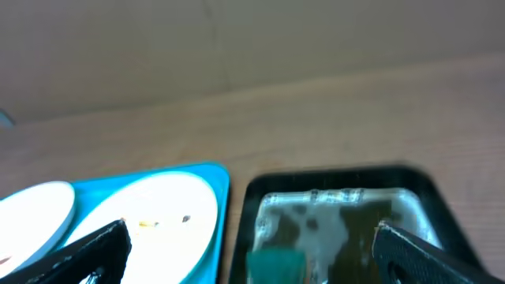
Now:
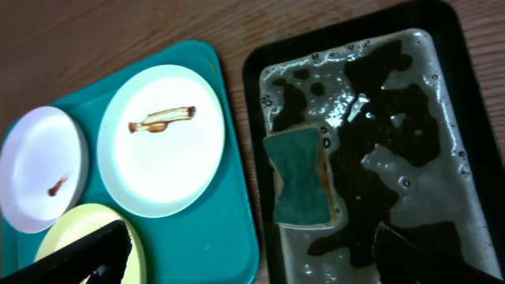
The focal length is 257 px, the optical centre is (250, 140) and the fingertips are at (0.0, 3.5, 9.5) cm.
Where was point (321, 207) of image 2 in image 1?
out of view
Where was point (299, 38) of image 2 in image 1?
[302, 172]
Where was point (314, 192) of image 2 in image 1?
out of view
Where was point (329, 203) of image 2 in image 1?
out of view
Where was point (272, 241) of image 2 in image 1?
out of view
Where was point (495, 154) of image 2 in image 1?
out of view
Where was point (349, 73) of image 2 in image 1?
[343, 216]
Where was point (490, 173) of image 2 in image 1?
out of view
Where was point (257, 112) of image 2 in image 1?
[249, 233]
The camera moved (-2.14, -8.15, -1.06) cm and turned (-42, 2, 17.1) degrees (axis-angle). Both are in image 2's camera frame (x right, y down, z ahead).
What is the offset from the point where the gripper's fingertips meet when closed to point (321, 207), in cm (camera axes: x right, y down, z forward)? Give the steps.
In image 1: out of view, so can't triangulate
Estimated depth ≈ 23.1 cm
Right of the camera = (x - centre x) · depth / focal length = (321 - 250) · 23.1 / 257 = 6.4 cm
Down from the camera = (y - centre y) · depth / focal length = (207 - 140) · 23.1 / 257 = 6.0 cm
Offset = (right, down, depth) - fingertips = (6.4, 6.0, 23.1) - (0.0, 3.5, 9.5) = (6.4, 2.5, 13.6) cm
Between the fingers? no
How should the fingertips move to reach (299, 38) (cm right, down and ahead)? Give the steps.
In image 1: (302, 172)
Lens distortion: small
With the camera's turn undone = (302, 172) rotated by (42, -2, -17.1) degrees = (279, -57)
Shift in y = -57 - 38 = -95 px
Pixels from centre = -57 - 140 = -197 px
Depth = (focal length · move down - pixels from centre · move ahead) / shift = (257 · (-8.15) - (-197) · (-1.06)) / (-95) = (-2094.55 - 208.82) / (-95) = -2303.37 / (-95) = 24.2 cm
Right of the camera = (x - centre x) · depth / focal length = (299 - 250) · 24.2 / 257 = 4.6 cm
Down from the camera = (y - centre y) · depth / focal length = (38 - 140) · 24.2 / 257 = -9.6 cm
Offset = (right, down, depth) - fingertips = (4.6, -9.6, 24.2) - (0.0, 3.5, 9.5) = (4.6, -13.1, 14.7) cm
Between the fingers? no
